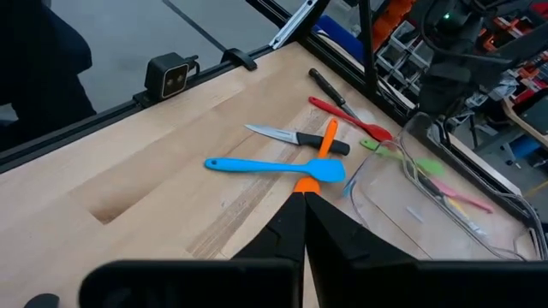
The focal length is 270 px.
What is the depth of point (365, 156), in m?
0.519
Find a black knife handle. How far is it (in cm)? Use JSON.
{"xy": [314, 74], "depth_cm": 60.6}
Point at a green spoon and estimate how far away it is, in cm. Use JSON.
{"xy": [431, 166], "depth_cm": 61.6}
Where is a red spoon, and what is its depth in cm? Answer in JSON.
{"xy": [381, 135], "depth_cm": 59.1}
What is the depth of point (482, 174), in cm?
69.4
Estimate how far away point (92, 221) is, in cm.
24.3
